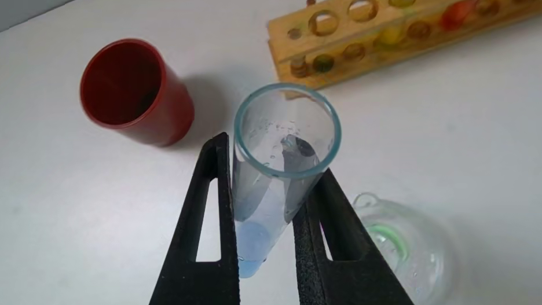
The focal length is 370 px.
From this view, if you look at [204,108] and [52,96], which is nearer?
[204,108]

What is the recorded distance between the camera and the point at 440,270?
324 mm

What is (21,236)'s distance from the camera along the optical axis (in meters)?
0.388

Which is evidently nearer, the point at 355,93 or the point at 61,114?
the point at 355,93

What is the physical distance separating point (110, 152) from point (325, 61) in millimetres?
246

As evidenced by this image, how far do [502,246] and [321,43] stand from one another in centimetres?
22.0

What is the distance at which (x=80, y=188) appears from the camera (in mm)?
390

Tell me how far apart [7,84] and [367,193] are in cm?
44.8

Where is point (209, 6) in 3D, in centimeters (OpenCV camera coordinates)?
(-7.0, -16.6, 42.0)

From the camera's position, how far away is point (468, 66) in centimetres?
36.3

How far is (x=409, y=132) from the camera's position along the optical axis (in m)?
0.356

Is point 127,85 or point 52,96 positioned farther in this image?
point 52,96

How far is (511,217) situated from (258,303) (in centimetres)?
22.4

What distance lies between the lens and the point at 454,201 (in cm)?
33.6

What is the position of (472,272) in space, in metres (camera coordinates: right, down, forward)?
(0.162, 0.098, 0.320)

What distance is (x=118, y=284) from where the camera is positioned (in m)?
0.359

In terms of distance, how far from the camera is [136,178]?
1.258 feet
